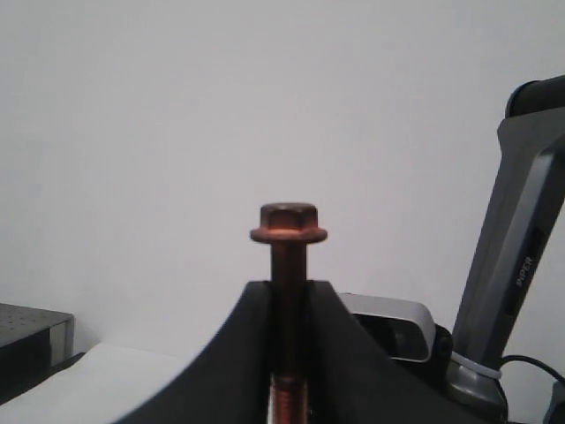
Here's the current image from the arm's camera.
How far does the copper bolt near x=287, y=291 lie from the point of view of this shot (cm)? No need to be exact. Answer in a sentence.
The copper bolt near x=287, y=291 has a depth from the camera of 11 centimeters.
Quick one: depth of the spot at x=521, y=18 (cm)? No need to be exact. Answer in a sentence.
The distance from the camera to the spot at x=521, y=18 is 65 centimeters.
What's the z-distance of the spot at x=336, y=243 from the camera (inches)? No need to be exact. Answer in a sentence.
Looking through the camera, the spot at x=336, y=243 is about 28 inches away.
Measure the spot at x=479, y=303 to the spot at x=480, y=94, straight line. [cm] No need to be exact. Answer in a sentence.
The segment joining the spot at x=479, y=303 and the spot at x=480, y=94 has a length of 46 centimeters.
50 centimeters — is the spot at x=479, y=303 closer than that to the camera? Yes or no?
Yes.
